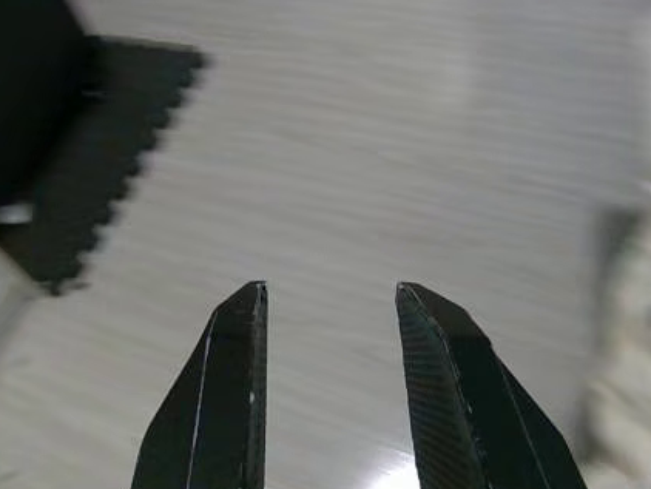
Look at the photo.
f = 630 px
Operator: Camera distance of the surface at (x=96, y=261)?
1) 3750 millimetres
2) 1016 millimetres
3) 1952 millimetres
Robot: 2)
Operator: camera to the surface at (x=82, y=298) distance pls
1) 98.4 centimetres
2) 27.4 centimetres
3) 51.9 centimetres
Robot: 1)
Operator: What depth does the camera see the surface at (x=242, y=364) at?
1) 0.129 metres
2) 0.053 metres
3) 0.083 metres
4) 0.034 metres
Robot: 3)
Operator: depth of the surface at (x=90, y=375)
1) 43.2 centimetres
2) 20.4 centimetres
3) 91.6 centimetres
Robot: 3)
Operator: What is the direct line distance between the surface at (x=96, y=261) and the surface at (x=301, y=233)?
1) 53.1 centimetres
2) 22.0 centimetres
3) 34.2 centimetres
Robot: 3)
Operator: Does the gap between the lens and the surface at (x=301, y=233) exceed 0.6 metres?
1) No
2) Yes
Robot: 2)
